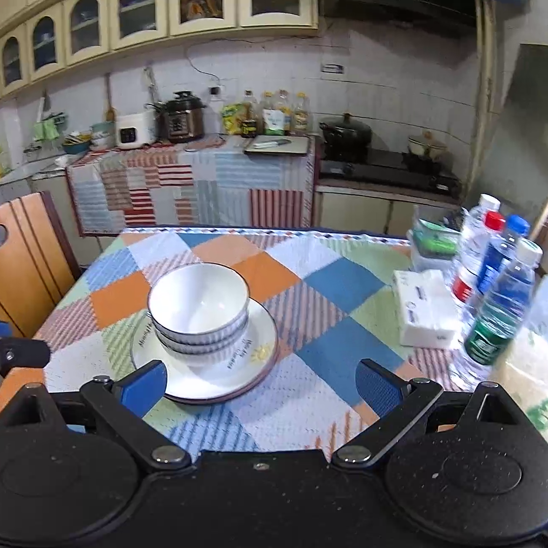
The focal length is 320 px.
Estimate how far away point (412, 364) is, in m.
0.421
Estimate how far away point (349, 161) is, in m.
1.353
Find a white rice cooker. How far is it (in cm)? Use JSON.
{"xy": [134, 130], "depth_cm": 144.9}
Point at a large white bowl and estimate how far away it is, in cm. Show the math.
Position in the image: (195, 303)
Endpoints: (148, 304), (248, 304)
Apparent size = 248 - 148 = 100 px
Actual size ≈ 11.9 cm
Distance from the camera = focal length · actual size / apparent size = 320 · 11.9 / 100 = 38.1 cm
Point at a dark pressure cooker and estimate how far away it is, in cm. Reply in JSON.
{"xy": [184, 115], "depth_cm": 141.6}
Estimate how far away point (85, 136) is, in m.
1.638
